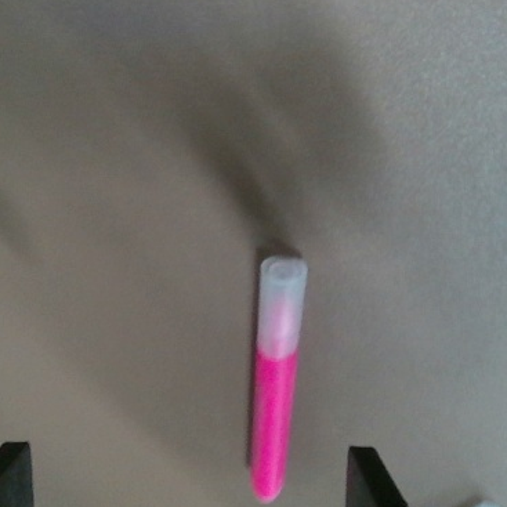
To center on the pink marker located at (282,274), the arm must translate right.
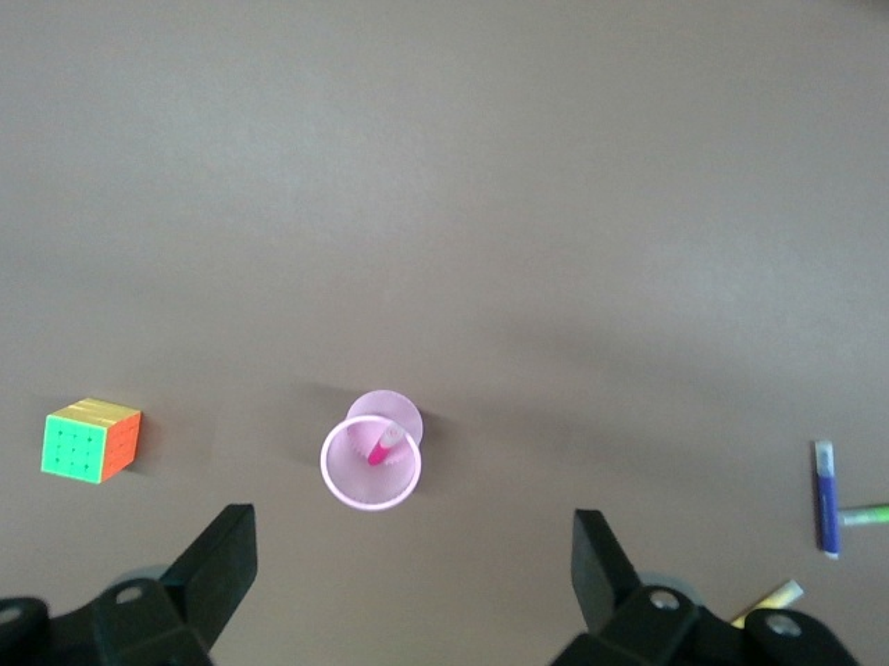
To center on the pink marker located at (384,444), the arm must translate left.
